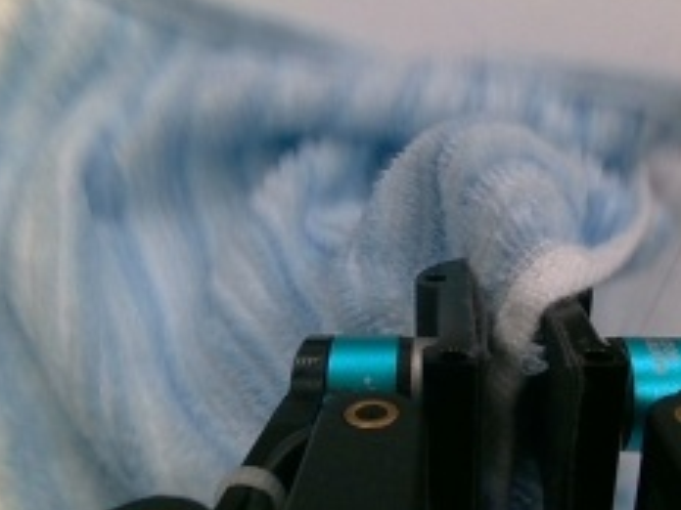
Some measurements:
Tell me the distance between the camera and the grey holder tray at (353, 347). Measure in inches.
There isn't a grey holder tray in this view.
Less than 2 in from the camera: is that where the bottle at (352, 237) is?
The camera can't see the bottle from here.
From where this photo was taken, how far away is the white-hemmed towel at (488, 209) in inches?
The camera is 4.3 in from the white-hemmed towel at (488, 209).
